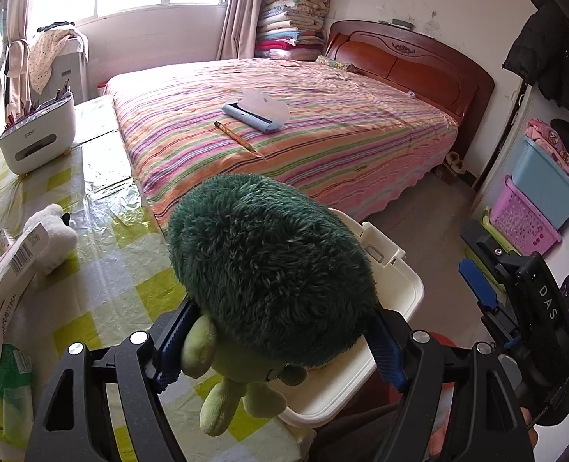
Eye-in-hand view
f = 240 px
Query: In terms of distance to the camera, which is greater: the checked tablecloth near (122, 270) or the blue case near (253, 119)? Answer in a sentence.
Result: It would be the blue case.
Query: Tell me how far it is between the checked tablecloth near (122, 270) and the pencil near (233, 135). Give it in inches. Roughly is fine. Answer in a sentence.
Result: The distance is about 12 inches.
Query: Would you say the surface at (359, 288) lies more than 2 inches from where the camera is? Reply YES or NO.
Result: YES
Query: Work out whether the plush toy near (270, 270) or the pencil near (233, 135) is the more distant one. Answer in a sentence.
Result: The pencil is further.
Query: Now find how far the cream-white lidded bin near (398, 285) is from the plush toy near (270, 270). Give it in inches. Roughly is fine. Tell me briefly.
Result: Looks like 10 inches.
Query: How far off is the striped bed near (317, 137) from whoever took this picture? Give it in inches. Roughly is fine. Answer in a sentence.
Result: It's roughly 19 inches from the lens.
